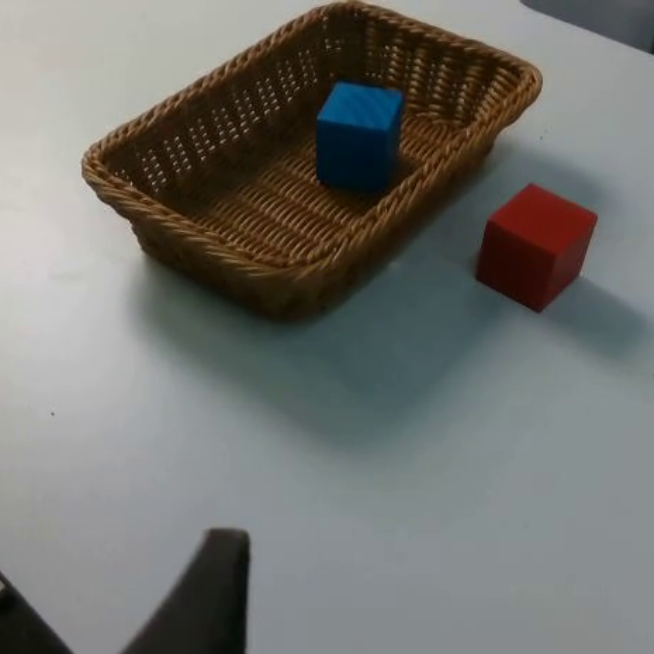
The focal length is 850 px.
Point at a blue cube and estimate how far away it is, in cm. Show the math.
Position in the image: (362, 134)
Edge pixels: (350, 190), (363, 85)
Size in the image = √((363 − 350)² + (190 − 85)²) = 106 px
Physical size ≈ 7.2 cm
Distance = focal length × physical size ÷ size in the image = 850 × 7.2 ÷ 106 = 57.7 cm
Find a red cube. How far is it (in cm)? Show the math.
Position in the image: (536, 246)
Edge pixels: (508, 298), (559, 196)
Size in the image = √((559 − 508)² + (298 − 196)²) = 114 px
Physical size ≈ 7.0 cm
Distance = focal length × physical size ÷ size in the image = 850 × 7.0 ÷ 114 = 52.2 cm
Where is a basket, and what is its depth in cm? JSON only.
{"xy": [201, 211], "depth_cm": 60.1}
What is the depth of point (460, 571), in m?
0.424
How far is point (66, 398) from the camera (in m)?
0.505
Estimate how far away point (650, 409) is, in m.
0.490
